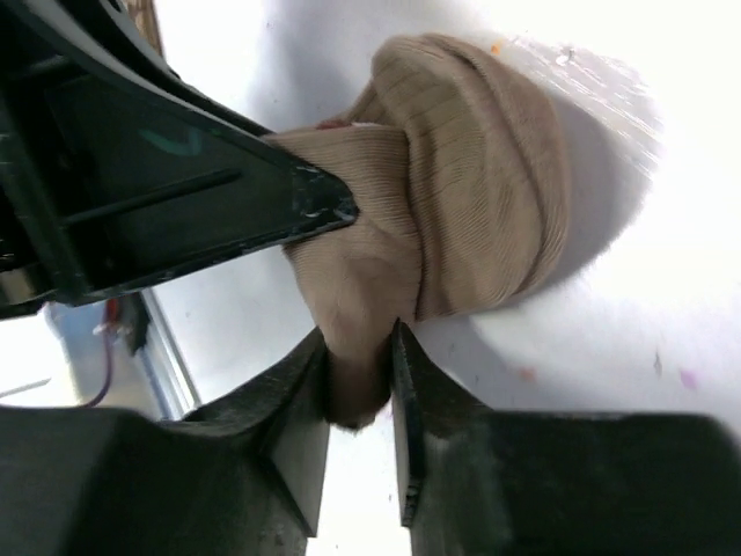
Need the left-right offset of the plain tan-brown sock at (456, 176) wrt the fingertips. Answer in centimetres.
From here, 3 cm to the right.
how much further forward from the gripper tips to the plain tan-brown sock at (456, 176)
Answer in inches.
1 in in the pointing direction.
